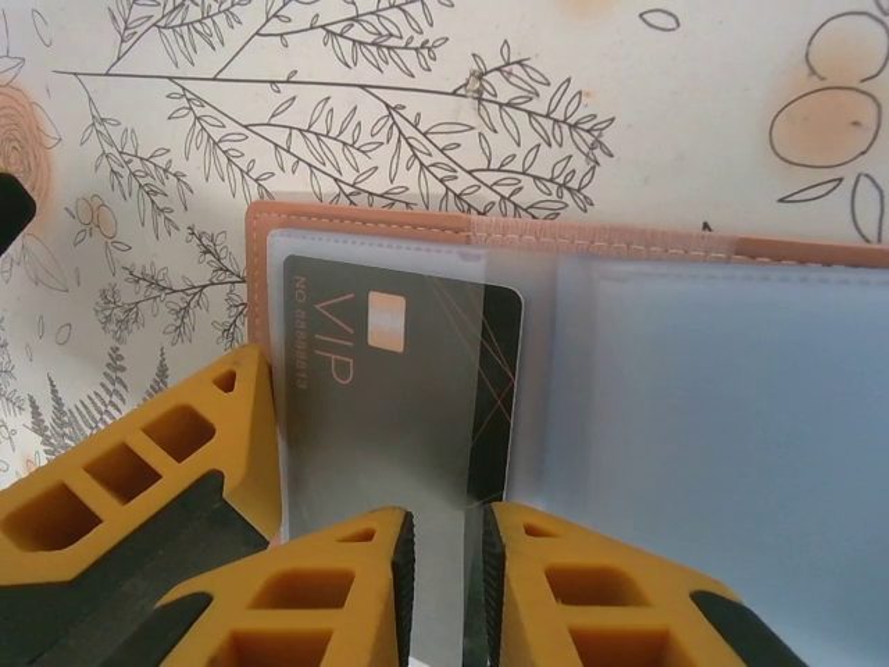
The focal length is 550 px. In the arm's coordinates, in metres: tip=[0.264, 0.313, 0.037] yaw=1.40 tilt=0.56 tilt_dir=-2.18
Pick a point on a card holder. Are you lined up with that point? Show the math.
Card holder: pixel (723, 417)
Where the gripper would land: (490, 489)
Error right in the picture ≈ 0.039 m
Error up in the picture ≈ 0.021 m
Picture right, in the arm's axes = (cos(yaw), sin(yaw)) = (cos(1.40), sin(1.40)) = (0.170, 0.985)
Picture up, in the arm's axes = (-sin(yaw), cos(yaw)) = (-0.985, 0.170)
Move = error right * picture right + error up * picture up = 0.039 * (0.170, 0.985) + 0.021 * (-0.985, 0.170) = (-0.014, 0.042) m
Target = tip + move = (0.264, 0.313) + (-0.014, 0.042) = (0.250, 0.355) m
Distance to move = sqrt((-0.014)^2 + 0.042^2) = 0.044 m
Lined up (within 0.02 m)? 0.044 >= 0.02, so no
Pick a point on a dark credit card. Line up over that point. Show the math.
Dark credit card: pixel (375, 403)
Where the gripper would land: (490, 489)
Error right in the picture ≈ -0.026 m
Error up in the picture ≈ 0.013 m
Picture right, in the arm's axes = (cos(yaw), sin(yaw)) = (cos(1.40), sin(1.40)) = (0.170, 0.985)
Picture up, in the arm's axes = (-sin(yaw), cos(yaw)) = (-0.985, 0.170)
Move = error right * picture right + error up * picture up = -0.026 * (0.170, 0.985) + 0.013 * (-0.985, 0.170) = (-0.017, -0.023) m
Target = tip + move = (0.264, 0.313) + (-0.017, -0.023) = (0.247, 0.290) m
Distance to move = sqrt((-0.017)^2 + (-0.023)^2) = 0.029 m
Lined up before the move (within 0.02 m)? 0.029 >= 0.02, so no
